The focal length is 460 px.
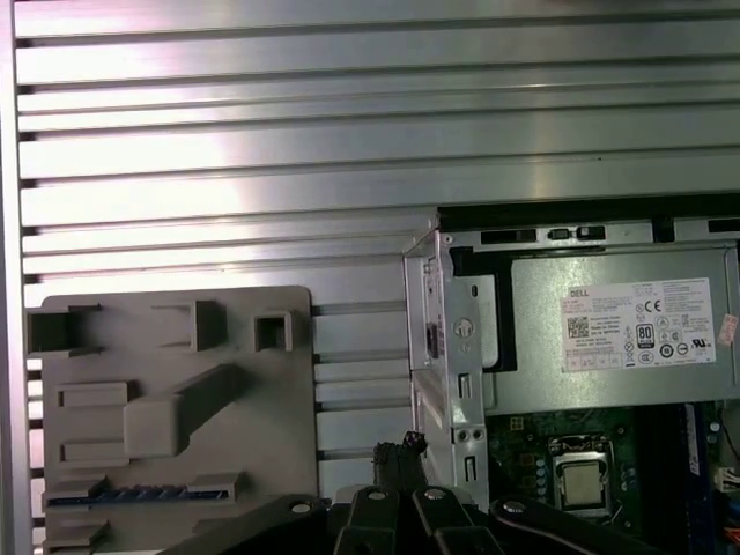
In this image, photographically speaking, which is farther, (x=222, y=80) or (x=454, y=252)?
(x=222, y=80)

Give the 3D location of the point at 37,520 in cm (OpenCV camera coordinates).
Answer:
(-27.1, 19.4, 37.1)

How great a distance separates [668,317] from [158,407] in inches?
10.29

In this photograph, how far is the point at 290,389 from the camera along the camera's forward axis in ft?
1.222

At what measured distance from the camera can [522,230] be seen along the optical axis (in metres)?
0.217

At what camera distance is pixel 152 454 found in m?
0.231

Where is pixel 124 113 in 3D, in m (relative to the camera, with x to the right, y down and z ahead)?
(-0.206, -0.143, 0.383)

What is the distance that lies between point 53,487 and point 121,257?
0.620 feet

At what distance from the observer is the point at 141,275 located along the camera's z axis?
0.379 meters

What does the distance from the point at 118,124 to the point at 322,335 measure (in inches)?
9.74

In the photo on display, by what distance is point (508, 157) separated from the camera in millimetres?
388

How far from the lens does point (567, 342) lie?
0.739 feet

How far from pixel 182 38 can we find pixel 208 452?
34.6cm

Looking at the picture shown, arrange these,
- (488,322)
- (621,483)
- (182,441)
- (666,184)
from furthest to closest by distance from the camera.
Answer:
1. (666,184)
2. (621,483)
3. (182,441)
4. (488,322)

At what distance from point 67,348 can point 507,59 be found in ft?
1.420

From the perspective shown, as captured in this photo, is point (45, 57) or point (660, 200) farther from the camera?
point (45, 57)

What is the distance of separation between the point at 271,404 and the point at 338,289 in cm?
10.8

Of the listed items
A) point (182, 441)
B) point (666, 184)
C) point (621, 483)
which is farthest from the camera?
point (666, 184)

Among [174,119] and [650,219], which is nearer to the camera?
[650,219]

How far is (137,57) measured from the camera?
38.4cm

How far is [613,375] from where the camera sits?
226mm

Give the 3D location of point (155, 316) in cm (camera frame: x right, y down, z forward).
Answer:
(-17.3, 2.6, 37.1)

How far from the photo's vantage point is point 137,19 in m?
0.385
